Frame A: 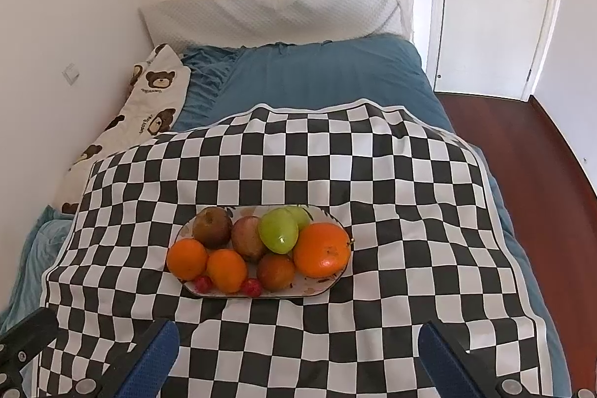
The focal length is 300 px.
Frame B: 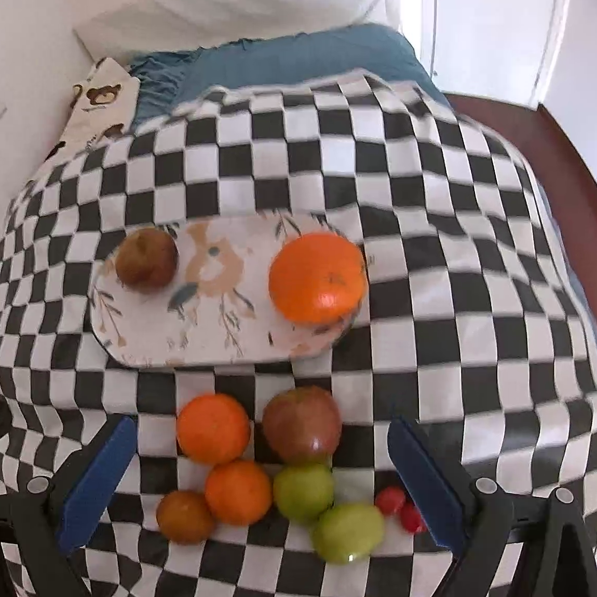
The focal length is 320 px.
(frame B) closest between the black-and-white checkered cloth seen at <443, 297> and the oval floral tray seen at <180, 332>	the black-and-white checkered cloth
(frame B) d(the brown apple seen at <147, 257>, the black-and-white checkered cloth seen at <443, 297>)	27.2 cm
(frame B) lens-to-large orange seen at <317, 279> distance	24.0 cm
